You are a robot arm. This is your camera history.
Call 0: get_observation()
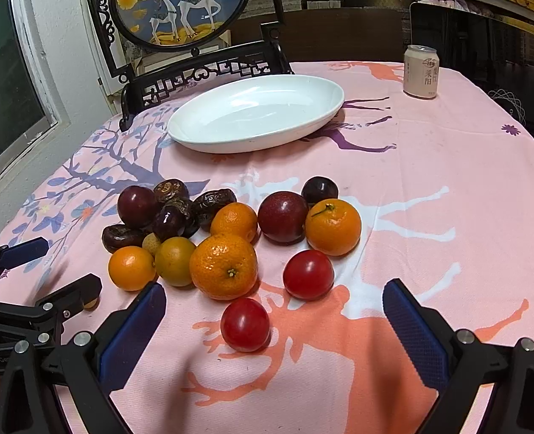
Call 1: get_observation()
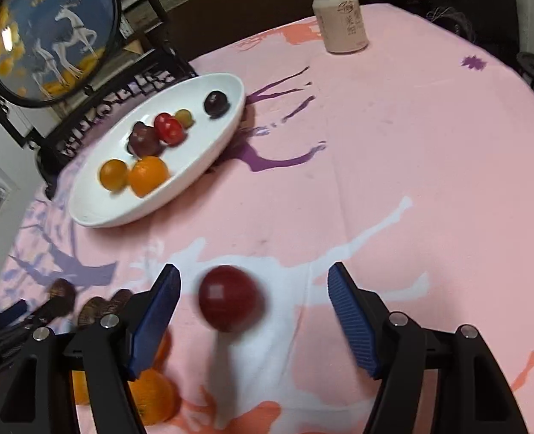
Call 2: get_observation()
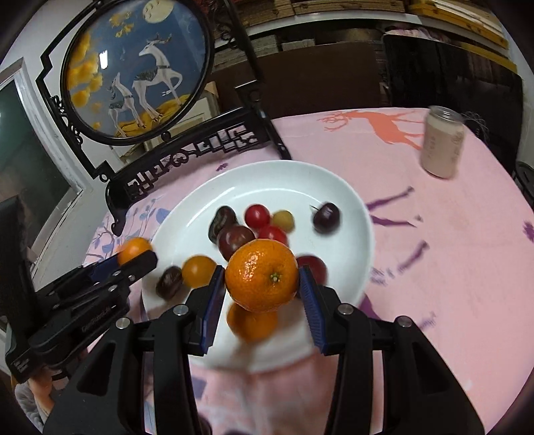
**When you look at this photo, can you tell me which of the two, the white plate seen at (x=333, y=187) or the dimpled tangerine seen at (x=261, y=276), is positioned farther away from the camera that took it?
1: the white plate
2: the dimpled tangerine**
1

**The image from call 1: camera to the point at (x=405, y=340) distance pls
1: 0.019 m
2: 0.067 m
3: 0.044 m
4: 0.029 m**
2

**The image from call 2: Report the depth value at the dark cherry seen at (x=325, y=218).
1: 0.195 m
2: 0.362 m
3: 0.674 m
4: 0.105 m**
1

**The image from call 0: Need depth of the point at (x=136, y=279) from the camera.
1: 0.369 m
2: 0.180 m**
2

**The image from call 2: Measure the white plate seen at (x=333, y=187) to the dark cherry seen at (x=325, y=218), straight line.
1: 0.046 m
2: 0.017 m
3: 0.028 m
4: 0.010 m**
1

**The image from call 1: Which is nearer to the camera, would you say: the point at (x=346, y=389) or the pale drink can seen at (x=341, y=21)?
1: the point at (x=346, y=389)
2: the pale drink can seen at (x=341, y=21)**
1

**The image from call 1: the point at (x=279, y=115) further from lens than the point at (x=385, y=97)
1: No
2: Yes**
2

